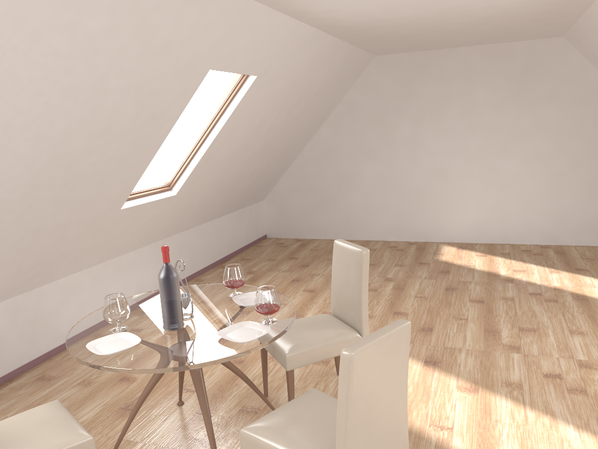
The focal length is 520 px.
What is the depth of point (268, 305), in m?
2.597
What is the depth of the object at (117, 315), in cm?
268.3
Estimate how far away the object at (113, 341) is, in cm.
248.0
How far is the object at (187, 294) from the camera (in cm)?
278.3
